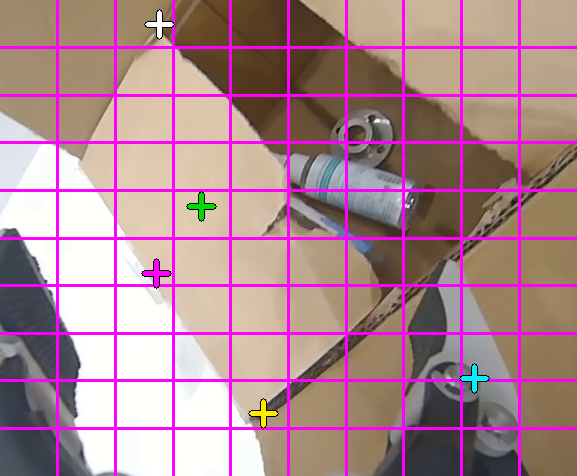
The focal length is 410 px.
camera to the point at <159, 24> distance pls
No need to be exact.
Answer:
275mm
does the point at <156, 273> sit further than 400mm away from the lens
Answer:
no
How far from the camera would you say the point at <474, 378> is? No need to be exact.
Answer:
87mm
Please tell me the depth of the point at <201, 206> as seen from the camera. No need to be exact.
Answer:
244mm
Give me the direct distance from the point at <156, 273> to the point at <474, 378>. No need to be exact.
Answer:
213mm
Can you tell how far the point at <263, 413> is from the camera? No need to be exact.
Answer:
218mm
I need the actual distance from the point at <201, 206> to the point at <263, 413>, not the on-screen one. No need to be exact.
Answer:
124mm
